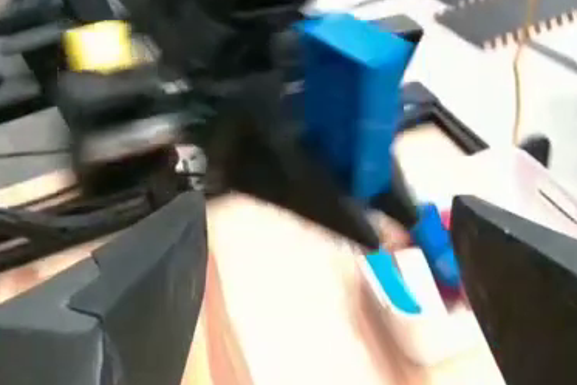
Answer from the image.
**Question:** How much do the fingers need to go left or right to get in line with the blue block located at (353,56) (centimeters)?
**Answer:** right by 1.2

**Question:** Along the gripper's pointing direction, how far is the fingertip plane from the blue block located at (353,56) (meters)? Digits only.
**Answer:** 0.078

